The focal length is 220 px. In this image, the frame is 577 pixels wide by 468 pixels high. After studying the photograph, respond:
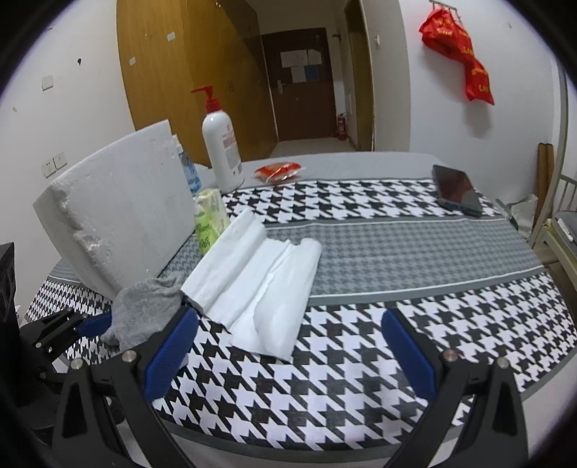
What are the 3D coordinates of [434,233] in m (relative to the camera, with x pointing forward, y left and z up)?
(0.225, -0.174, 0.014)

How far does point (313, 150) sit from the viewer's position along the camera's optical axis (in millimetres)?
2993

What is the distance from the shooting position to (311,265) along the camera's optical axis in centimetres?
19.6

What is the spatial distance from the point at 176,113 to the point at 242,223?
144.3 cm

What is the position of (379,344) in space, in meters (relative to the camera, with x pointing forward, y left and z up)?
(0.143, -0.067, -0.074)

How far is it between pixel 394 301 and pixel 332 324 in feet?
0.190

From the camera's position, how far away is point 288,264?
8.01 inches

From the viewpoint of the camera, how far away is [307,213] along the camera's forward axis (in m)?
0.290

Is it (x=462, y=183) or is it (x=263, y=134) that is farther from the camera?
(x=263, y=134)

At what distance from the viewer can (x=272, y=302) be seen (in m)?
0.173

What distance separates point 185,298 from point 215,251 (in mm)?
58

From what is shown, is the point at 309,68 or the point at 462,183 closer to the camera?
the point at 462,183

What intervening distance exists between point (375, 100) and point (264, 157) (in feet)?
5.412

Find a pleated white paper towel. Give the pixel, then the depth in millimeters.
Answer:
(260, 288), 197 millimeters

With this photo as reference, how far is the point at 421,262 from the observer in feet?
0.641

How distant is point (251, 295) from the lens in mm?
189

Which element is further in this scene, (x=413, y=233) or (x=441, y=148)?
(x=441, y=148)

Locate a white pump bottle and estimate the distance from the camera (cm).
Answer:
(221, 151), 33.4 cm

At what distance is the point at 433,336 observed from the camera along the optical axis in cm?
13.5

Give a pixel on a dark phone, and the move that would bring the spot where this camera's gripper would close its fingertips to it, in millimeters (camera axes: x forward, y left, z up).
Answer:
[456, 190], offset (143, -267, 124)

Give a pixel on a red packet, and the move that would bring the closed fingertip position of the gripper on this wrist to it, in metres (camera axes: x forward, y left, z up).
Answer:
(277, 171), offset (0.235, 0.020, 0.163)
